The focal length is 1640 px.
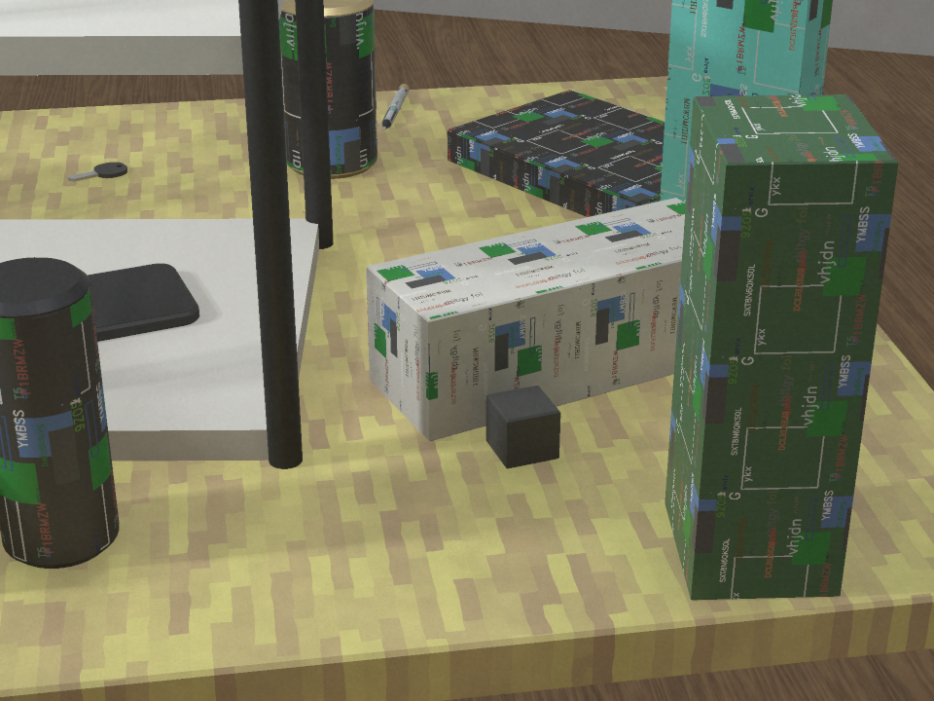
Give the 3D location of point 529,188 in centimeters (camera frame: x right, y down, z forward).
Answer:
(4.3, -11.1, 112.2)

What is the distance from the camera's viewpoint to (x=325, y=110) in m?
1.00

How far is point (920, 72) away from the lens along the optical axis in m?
3.56

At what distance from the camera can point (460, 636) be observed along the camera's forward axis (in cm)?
69.8

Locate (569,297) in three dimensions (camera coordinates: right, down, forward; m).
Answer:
(0.053, -0.027, 0.840)

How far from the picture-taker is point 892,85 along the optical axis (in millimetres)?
3491

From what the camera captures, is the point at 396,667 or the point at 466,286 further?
the point at 466,286

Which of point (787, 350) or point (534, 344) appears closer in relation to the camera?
point (787, 350)

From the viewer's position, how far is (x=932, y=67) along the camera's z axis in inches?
141.51

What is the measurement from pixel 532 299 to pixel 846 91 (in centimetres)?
278.8

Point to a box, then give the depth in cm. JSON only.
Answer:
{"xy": [774, 341], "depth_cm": 66.0}

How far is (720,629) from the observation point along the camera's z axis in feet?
2.33

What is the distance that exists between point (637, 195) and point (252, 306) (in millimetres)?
276

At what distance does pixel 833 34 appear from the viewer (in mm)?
3705

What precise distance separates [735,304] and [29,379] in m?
0.29

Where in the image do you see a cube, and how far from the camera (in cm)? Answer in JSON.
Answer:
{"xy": [522, 426], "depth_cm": 80.5}

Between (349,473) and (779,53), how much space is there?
36.6cm

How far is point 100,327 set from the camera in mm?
893

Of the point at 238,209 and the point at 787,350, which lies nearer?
the point at 787,350
